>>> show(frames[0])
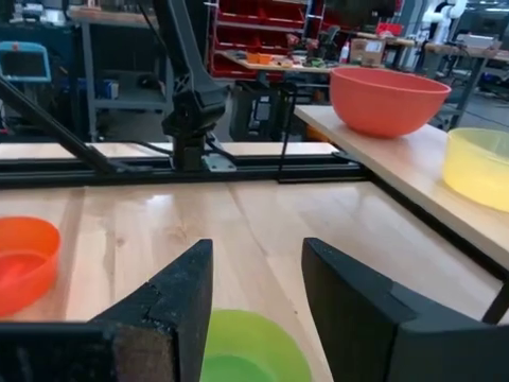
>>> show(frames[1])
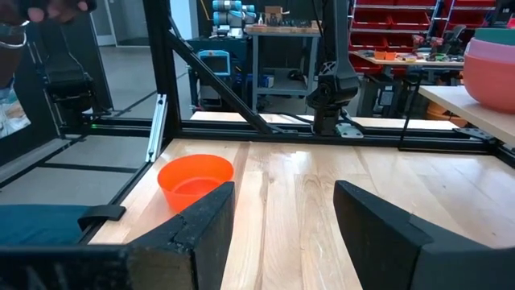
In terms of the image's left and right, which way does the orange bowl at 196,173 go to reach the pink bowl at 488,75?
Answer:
Right.
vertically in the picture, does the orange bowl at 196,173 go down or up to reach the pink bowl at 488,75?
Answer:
Up.
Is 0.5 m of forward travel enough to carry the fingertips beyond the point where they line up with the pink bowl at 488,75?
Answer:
Yep.
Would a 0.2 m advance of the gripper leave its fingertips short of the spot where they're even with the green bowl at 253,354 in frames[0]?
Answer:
Nope.
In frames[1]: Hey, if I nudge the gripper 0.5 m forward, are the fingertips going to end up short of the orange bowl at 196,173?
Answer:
Nope.
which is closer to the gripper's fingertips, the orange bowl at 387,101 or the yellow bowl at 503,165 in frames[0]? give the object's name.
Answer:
The yellow bowl.
